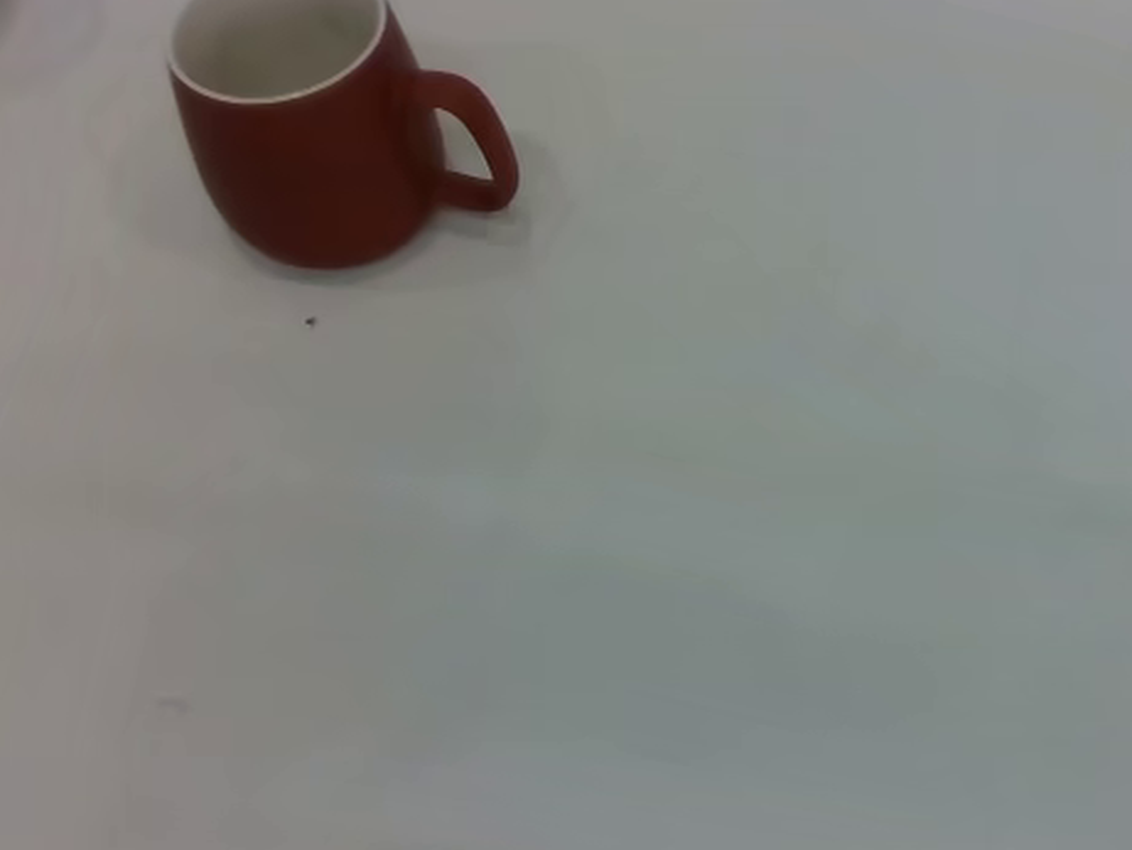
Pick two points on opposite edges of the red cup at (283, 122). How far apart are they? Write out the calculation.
True size ≈ 8.9 cm
Edges: (196, 157), (419, 68)
Size in pixels = √((419 - 196)² + (157 - 68)²) = 240 px
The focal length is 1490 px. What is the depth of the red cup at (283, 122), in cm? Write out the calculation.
Distance from the camera = focal length × true size / size in pixels = 1490 × 8.9 / 240 = 55.3 cm
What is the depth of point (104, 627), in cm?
52.2
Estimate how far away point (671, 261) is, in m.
0.59
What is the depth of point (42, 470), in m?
0.56
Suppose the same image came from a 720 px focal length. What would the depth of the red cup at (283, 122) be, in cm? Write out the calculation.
Distance from the camera = focal length × true size / size in pixels = 720 × 8.9 / 240 = 26.7 cm
